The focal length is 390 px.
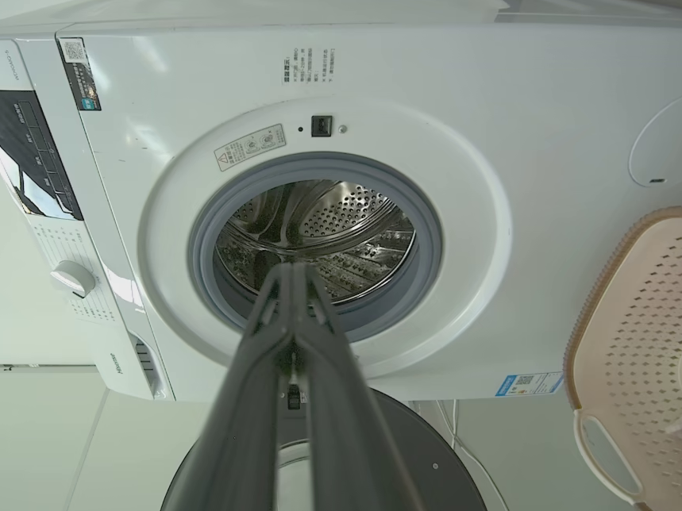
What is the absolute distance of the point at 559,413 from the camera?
831 mm

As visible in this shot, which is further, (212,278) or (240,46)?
(212,278)

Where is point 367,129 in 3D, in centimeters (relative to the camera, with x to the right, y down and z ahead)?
(2.6, -13.4, 42.7)

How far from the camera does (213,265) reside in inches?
20.76

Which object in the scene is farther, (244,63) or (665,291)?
(665,291)

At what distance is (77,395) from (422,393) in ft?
5.02

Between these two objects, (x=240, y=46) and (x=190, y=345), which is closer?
(x=240, y=46)

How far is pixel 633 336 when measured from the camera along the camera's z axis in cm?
55.0

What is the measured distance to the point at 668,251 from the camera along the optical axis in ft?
1.56

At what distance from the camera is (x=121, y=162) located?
39.5 centimetres

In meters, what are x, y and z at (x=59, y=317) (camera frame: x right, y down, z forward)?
(-1.127, 0.251, 1.435)

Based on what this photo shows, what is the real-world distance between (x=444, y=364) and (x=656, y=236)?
1.133 feet

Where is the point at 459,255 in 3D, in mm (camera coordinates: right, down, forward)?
(154, -1, 554)

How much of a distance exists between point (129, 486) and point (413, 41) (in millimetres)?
1530

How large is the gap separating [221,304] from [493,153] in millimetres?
404

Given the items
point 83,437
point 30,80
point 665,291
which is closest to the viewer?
point 30,80

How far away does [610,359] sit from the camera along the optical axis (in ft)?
1.85

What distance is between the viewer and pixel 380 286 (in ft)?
2.19

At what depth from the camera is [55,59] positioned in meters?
0.33

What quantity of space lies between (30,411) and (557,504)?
6.014ft

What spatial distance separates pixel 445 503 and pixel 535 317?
0.30 metres

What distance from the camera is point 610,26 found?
1.259ft

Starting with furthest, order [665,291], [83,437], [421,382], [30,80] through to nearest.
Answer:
[83,437]
[421,382]
[665,291]
[30,80]
